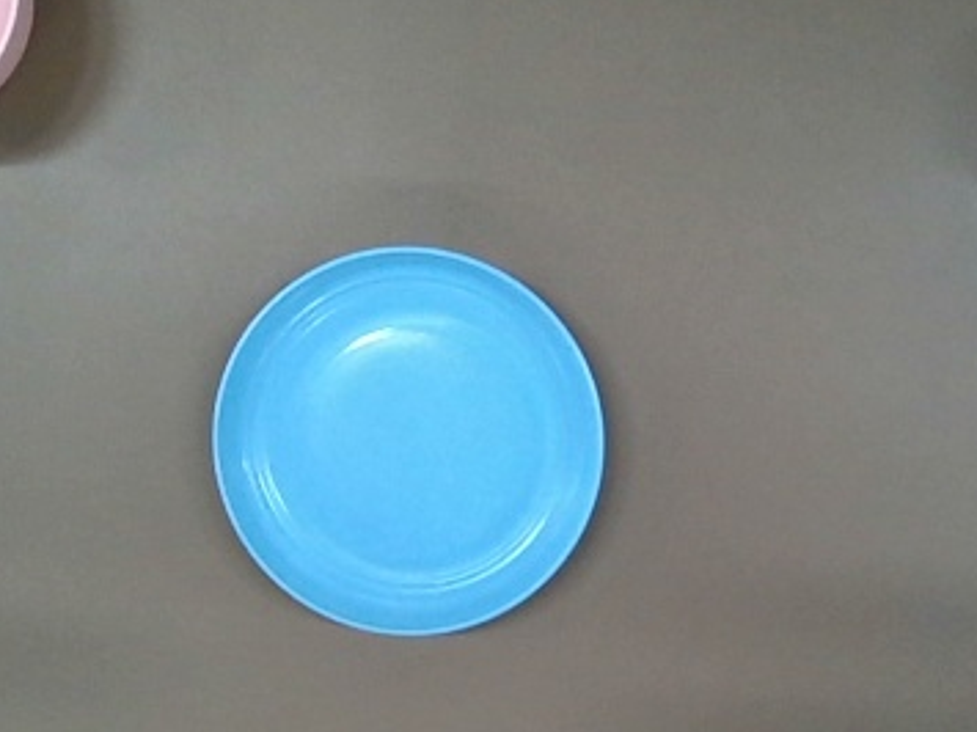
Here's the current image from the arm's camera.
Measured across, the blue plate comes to 20cm.
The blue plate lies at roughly 56cm from the camera.
